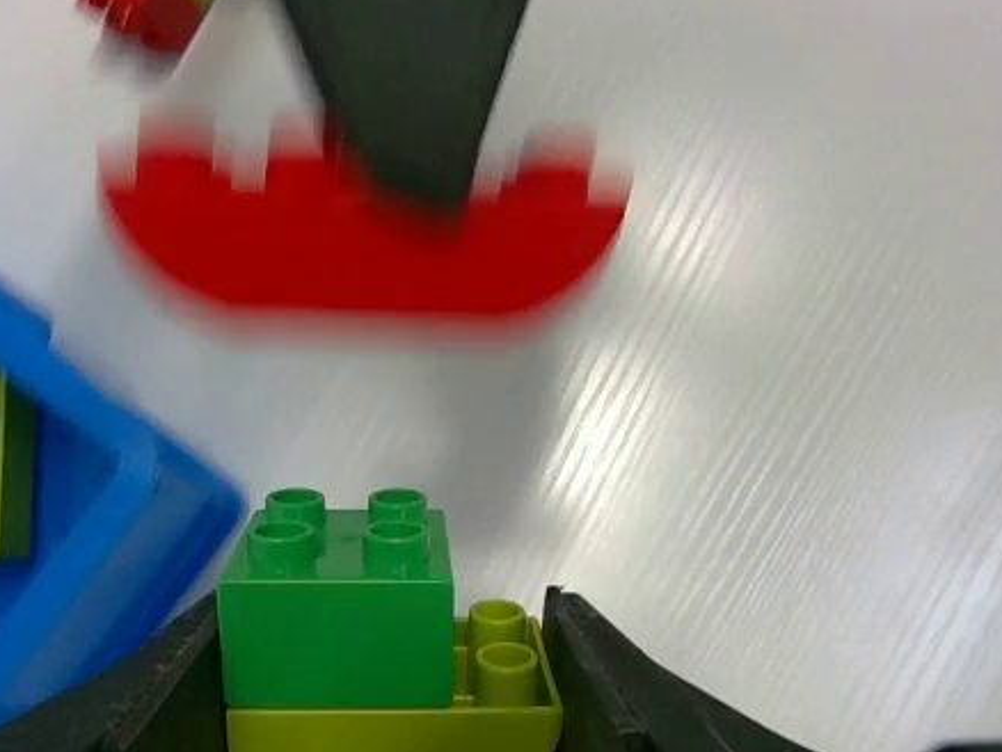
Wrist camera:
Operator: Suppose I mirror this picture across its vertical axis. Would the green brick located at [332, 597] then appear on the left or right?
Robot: right
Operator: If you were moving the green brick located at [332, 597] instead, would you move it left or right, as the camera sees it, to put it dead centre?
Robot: right
